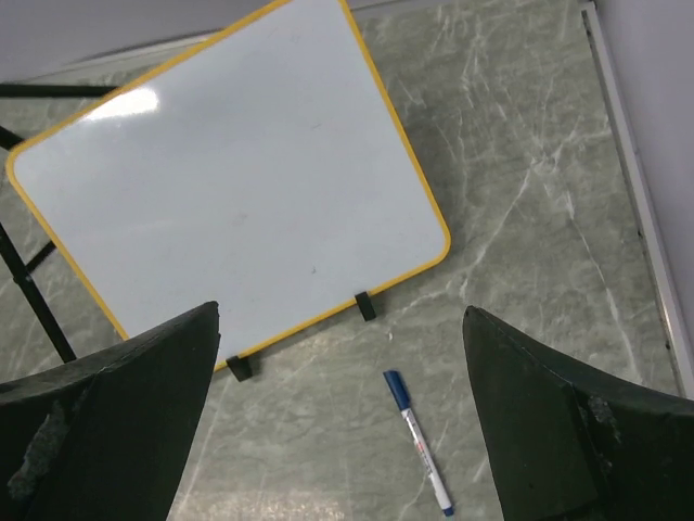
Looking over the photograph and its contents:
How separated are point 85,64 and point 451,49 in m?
0.561

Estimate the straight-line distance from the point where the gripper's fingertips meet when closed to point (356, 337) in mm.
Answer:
315

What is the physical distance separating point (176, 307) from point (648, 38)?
564 mm

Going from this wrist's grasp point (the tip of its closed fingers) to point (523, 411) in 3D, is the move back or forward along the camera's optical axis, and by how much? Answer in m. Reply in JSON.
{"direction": "back", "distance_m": 0.052}

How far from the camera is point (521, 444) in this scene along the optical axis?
9.8cm

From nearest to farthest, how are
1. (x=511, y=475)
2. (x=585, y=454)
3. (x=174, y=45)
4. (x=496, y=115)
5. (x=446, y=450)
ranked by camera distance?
(x=585, y=454)
(x=511, y=475)
(x=446, y=450)
(x=496, y=115)
(x=174, y=45)

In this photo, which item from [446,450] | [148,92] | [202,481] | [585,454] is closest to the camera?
[585,454]

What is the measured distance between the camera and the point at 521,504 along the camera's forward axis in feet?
0.323

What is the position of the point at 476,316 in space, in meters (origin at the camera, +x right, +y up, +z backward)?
(0.039, -0.019, -0.138)

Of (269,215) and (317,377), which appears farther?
(317,377)

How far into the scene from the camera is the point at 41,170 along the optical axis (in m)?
0.391

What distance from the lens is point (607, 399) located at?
70mm

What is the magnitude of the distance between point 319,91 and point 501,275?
257mm

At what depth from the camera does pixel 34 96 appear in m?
0.402

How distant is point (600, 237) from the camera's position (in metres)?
0.435

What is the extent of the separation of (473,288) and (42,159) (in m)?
0.434

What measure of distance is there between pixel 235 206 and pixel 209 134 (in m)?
0.070

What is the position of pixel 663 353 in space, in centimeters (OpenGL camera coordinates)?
(29.0, -8.9, -39.7)

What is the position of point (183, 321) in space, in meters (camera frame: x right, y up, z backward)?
(-0.051, -0.019, -0.125)

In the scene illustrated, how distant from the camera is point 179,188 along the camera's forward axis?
0.400 meters

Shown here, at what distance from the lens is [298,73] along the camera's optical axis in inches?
14.86

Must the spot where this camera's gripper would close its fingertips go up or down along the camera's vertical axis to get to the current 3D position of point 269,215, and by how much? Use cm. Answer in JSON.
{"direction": "up", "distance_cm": 6.0}

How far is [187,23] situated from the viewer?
59.7 cm

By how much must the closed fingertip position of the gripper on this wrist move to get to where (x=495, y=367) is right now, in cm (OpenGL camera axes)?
(4.4, -1.2, 3.2)

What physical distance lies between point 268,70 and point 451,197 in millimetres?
233

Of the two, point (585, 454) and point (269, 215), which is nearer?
point (585, 454)

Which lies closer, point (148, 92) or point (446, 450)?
point (148, 92)
